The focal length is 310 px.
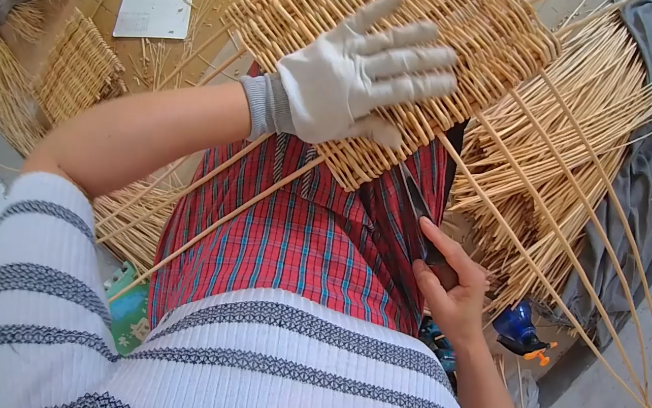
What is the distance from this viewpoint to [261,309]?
0.214 metres

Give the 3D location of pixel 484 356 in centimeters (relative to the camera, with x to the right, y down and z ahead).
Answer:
(19.0, 19.1, 31.5)

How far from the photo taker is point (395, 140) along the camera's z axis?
10.82 inches

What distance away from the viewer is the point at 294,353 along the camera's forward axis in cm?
19.3

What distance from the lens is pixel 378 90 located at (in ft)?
0.812

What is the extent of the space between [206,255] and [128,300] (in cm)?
57.7

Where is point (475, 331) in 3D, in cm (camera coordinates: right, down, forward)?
(17.1, 15.2, 31.4)

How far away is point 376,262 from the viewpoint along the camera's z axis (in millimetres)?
362

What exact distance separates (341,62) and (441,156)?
152 millimetres

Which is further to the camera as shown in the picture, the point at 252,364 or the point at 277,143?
the point at 277,143

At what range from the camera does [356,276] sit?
0.343m

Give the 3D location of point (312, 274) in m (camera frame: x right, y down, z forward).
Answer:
(-0.015, 0.076, 0.333)

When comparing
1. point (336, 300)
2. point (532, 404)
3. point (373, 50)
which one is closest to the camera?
point (373, 50)

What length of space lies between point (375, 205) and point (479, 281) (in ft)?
0.483

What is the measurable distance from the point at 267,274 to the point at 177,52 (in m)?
0.690

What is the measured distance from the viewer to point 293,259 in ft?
1.118

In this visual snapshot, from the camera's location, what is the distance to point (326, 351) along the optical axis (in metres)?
0.208

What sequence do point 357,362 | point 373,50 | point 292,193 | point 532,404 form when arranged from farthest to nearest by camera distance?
point 532,404 → point 292,193 → point 373,50 → point 357,362

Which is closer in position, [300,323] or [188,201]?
[300,323]

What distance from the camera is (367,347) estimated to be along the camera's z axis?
22.9 cm

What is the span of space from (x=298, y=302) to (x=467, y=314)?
7.56 inches

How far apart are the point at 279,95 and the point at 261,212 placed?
137 mm

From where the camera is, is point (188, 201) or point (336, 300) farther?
point (188, 201)
